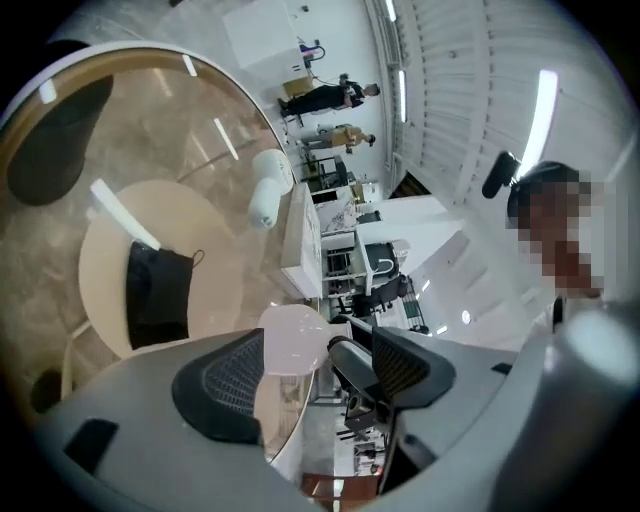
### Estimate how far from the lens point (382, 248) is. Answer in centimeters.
218.7 cm

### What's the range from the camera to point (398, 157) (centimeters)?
370.0 cm

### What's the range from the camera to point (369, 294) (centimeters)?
173.5 cm

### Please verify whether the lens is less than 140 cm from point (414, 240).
no

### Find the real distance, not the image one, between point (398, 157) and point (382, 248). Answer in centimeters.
345.2 cm

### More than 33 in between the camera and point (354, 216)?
yes

